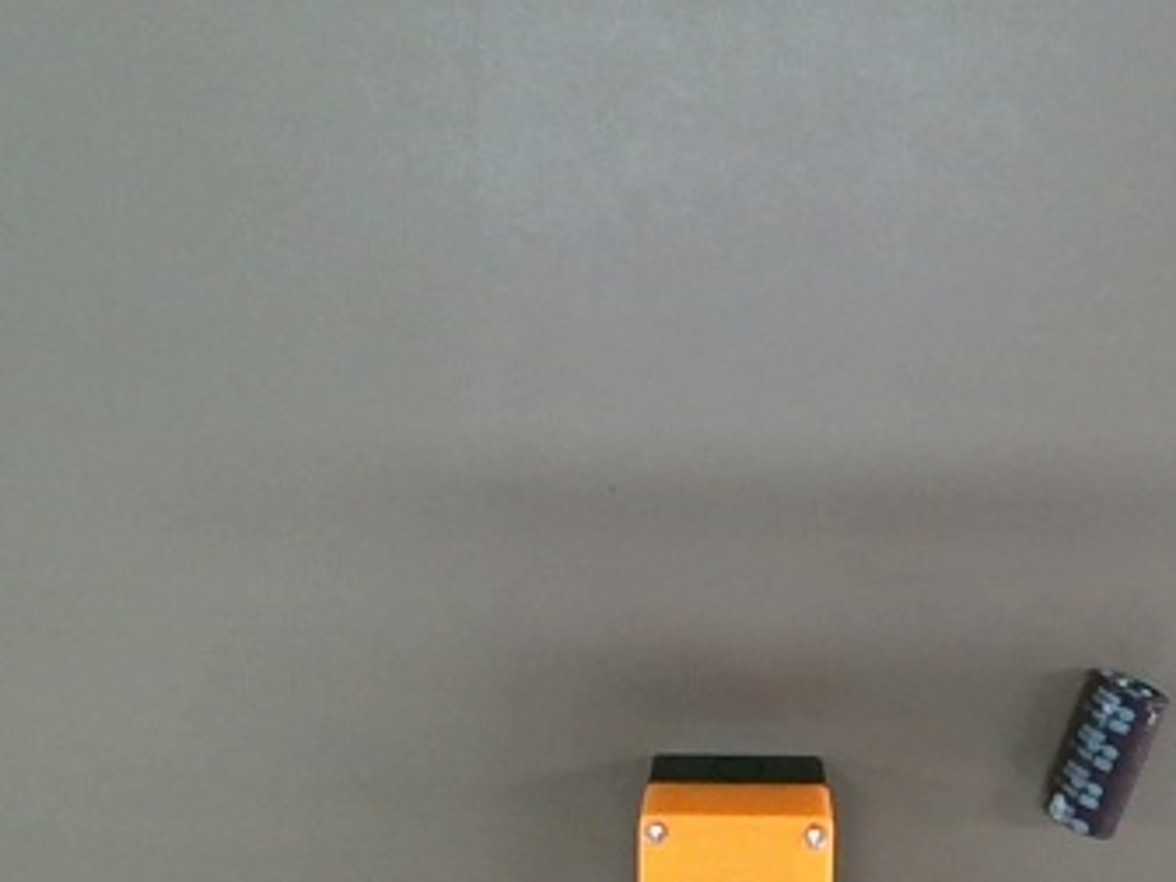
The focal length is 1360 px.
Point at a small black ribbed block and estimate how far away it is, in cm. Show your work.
Pixel: (1111, 750)
Opposite edges: (1070, 831), (1132, 675)
Apparent span = sqrt((1132 - 1070)**2 + (831 - 675)**2) = 168 px
Real span ~ 6.7 cm
Distance = focal length * real span / apparent span = 1360 * 6.7 / 168 = 54.2 cm
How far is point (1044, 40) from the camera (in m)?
0.52
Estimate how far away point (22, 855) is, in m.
0.56
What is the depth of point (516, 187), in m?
0.52
